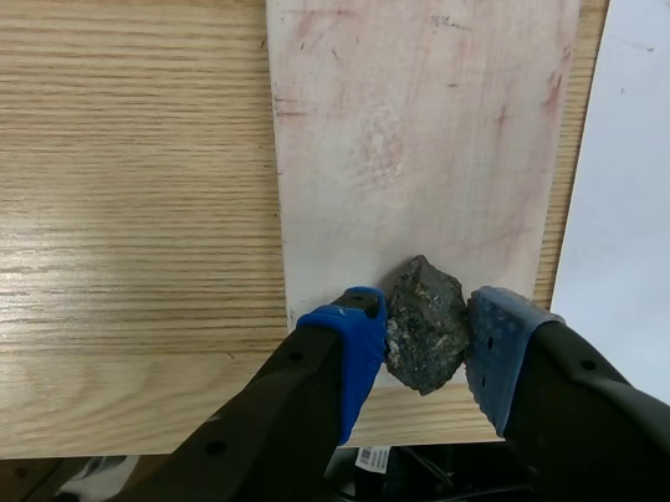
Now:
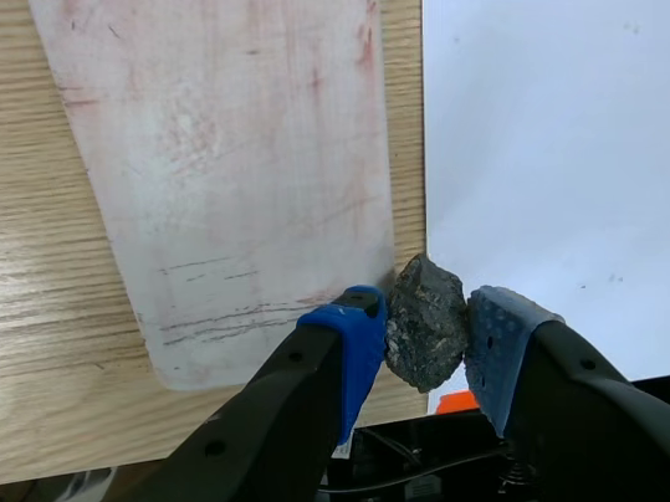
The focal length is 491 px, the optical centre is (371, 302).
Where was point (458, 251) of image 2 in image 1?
[581, 287]
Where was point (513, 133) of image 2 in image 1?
[655, 182]
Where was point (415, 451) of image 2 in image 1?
[449, 474]
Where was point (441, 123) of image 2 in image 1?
[592, 166]
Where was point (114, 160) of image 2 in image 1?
[306, 168]
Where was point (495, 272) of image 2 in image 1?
[611, 311]
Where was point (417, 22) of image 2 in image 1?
[588, 72]
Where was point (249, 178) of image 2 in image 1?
[422, 198]
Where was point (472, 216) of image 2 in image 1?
[602, 256]
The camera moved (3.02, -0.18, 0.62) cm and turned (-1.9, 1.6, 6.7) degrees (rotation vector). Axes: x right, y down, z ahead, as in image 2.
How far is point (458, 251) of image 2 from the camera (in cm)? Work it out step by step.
Match in image 1: (581, 287)
Lens distortion: small
Without the rotation = (581, 287) rotated by (1.9, -1.6, -6.7) degrees = (561, 248)
Shift in x = 561 − 458 = 103 px
Pixels from centre = 561 − 371 = 190 px
Depth = (focal length × move right − pixels from centre × move ahead) ÷ shift = (491 × 3.02 − 190 × 0.62) ÷ 103 = (1482.82 − 117.8) ÷ 103 = 1365.02 ÷ 103 = 13.3 cm
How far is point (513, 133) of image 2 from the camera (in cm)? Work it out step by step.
Match in image 1: (655, 182)
Lens distortion: small
Without the rotation = (655, 182) rotated by (1.9, -1.6, -6.7) degrees = (623, 135)
Shift in x = 623 − 513 = 110 px
Pixels from centre = 623 − 371 = 252 px
Depth = (focal length × move right − pixels from centre × move ahead) ÷ shift = (491 × 3.02 − 252 × 0.62) ÷ 110 = (1482.82 − 156.24) ÷ 110 = 1326.58 ÷ 110 = 12.1 cm
